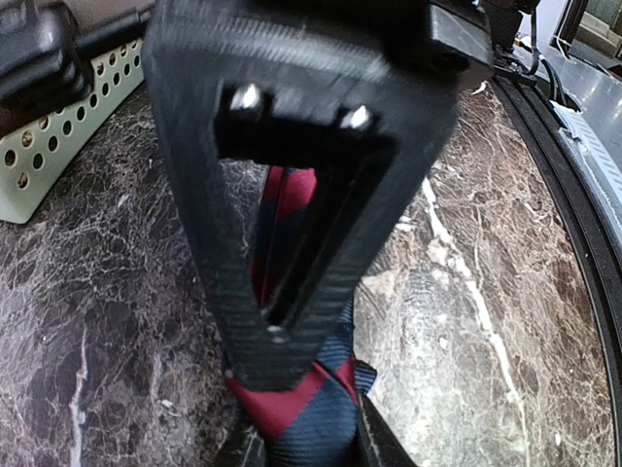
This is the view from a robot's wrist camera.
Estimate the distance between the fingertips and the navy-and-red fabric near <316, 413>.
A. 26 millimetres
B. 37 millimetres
A
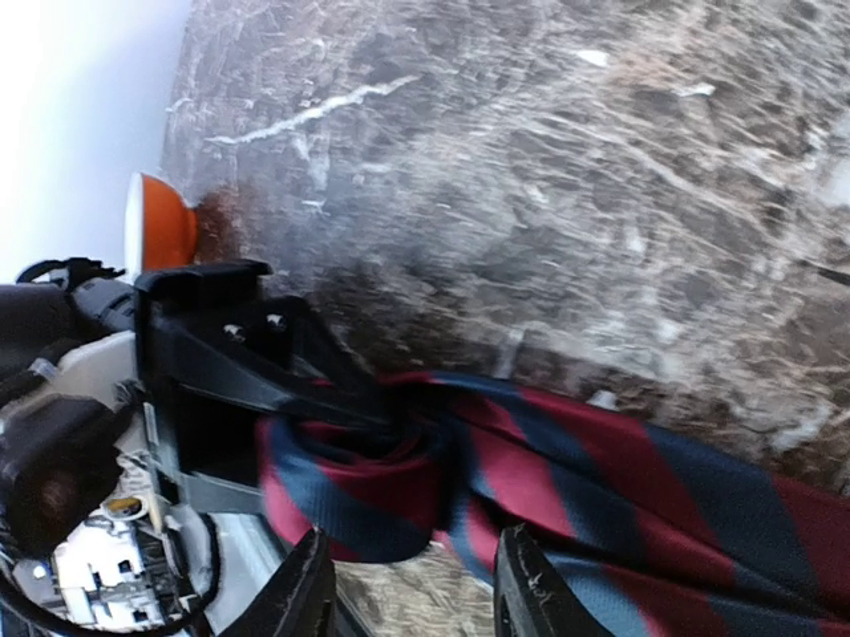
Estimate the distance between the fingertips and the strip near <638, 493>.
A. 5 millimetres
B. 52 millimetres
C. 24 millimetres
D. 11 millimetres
B
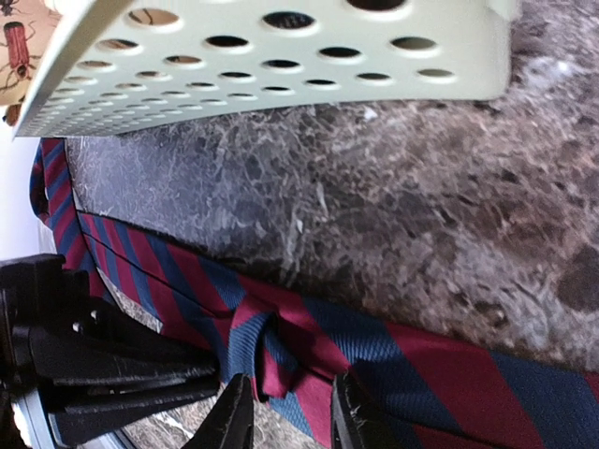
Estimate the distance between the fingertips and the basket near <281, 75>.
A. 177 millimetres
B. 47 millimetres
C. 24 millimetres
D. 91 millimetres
D
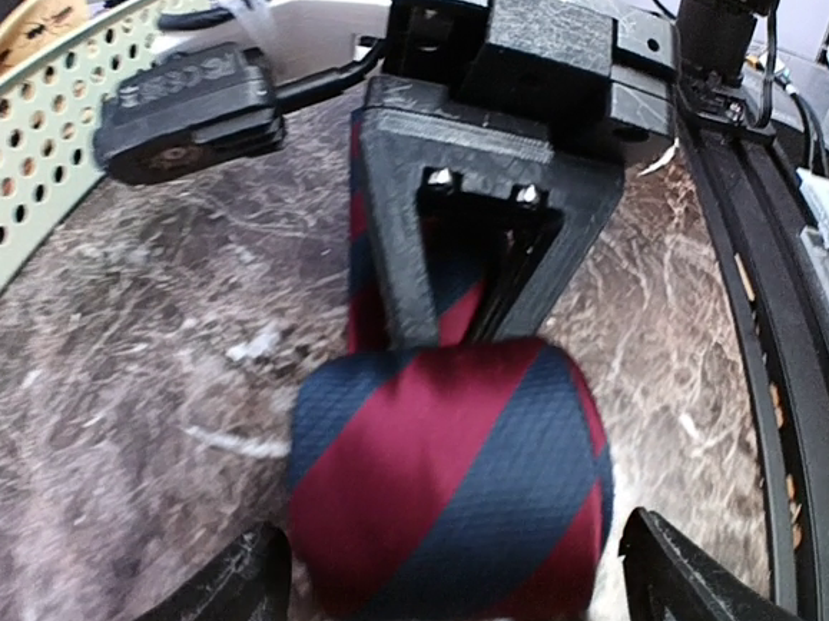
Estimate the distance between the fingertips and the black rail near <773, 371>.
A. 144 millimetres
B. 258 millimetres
A
